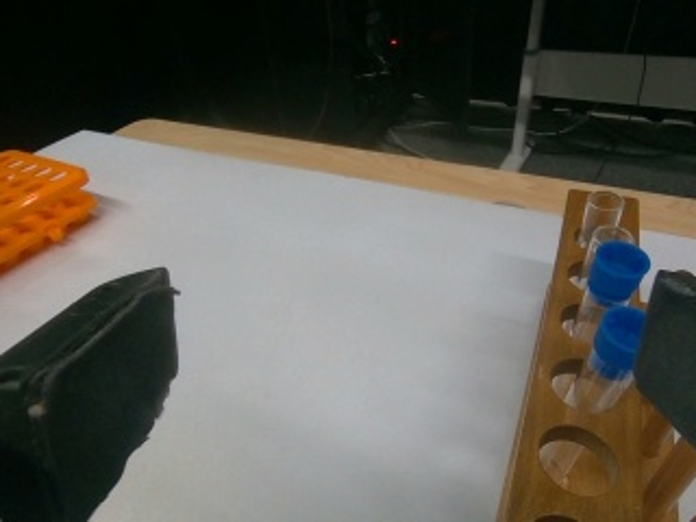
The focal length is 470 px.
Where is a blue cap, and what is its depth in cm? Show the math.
Pixel: (620, 266)
Edges: (609, 300), (628, 244)
Apparent size = √((628 - 609)² + (300 - 244)²) = 59 px
Actual size ≈ 2.0 cm
Depth = focal length · actual size / apparent size = 470 · 2.0 / 59 = 15.9 cm
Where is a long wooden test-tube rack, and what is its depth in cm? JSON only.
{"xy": [614, 488], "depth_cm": 13.4}
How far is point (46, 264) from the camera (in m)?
0.390
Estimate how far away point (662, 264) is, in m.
0.335
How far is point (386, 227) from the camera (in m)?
0.395
